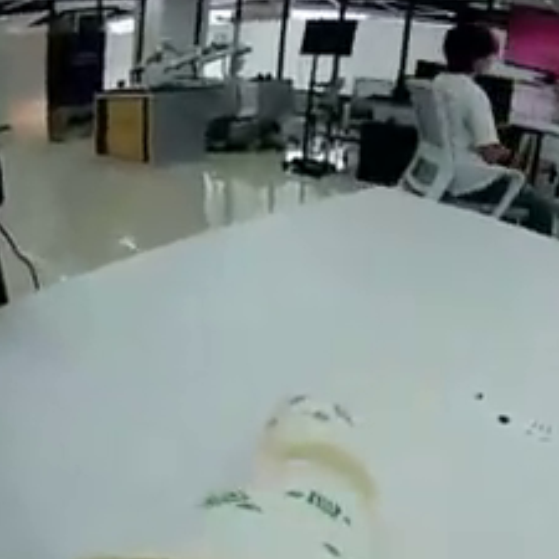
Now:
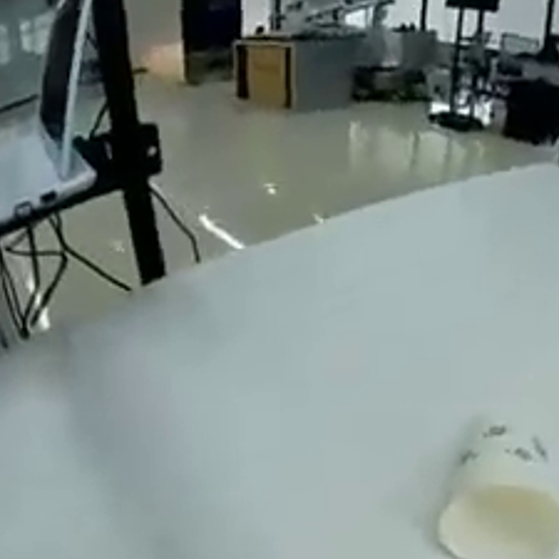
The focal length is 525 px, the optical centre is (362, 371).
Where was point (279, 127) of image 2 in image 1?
[136, 181]
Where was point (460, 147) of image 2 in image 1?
[313, 192]
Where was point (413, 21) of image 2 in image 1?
[270, 70]
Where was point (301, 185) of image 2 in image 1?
[155, 235]
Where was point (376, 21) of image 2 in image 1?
[233, 70]
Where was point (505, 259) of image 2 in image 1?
[331, 269]
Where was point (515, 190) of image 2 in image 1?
[349, 210]
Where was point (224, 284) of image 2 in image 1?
[62, 306]
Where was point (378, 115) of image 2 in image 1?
[233, 165]
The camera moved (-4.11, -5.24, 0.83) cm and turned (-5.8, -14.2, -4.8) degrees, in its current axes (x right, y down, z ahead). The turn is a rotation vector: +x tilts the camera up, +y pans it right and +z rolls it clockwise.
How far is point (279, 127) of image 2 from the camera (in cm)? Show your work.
In image 1: (136, 181)
Lens distortion: too large to triangulate
Depth ≈ 387.5 cm
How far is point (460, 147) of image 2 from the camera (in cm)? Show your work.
In image 1: (313, 192)
Lens distortion: too large to triangulate
Depth ≈ 352.7 cm
